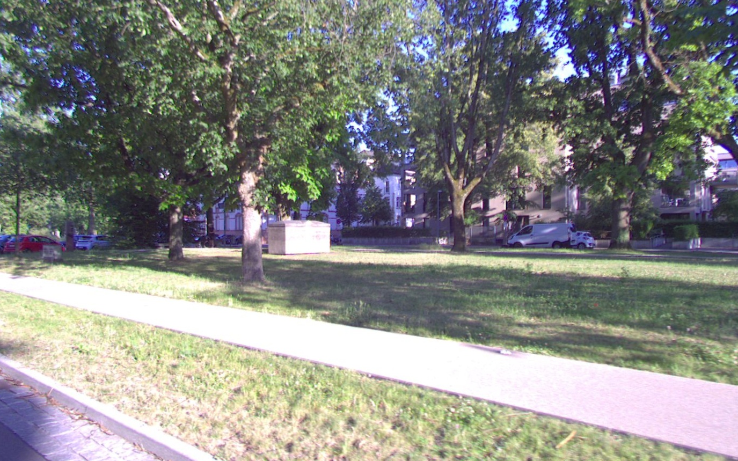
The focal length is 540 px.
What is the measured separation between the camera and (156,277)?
49.2 ft

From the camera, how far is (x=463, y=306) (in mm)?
8306

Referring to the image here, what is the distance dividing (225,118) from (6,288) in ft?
23.3

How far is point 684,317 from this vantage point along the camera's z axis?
6.78 m

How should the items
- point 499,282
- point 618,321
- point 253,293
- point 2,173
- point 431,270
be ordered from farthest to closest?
point 2,173 → point 431,270 → point 499,282 → point 253,293 → point 618,321

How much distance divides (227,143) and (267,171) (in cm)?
109

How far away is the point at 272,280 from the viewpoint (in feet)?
42.8

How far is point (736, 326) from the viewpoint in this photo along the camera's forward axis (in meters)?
6.20

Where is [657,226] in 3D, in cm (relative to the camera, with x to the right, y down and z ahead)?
(2570, -37, 4751)

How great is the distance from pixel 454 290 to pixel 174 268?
1153 cm

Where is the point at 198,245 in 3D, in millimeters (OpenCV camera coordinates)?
(-11980, 1044, 37802)

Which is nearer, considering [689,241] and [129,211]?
[129,211]

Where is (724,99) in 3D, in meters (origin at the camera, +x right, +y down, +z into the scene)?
(11.11, -3.99, 16.70)

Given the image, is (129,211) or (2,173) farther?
(129,211)

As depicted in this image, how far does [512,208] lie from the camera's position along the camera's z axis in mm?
56154

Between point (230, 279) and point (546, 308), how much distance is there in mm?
8782

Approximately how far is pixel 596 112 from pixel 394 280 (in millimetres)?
26183

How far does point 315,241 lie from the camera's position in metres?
27.2

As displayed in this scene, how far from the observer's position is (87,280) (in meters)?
14.8

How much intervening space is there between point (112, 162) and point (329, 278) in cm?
1030

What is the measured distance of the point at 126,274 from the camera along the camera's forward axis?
15.8m

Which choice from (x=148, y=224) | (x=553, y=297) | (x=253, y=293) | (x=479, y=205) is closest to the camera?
(x=553, y=297)

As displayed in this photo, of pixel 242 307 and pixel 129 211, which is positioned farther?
pixel 129 211
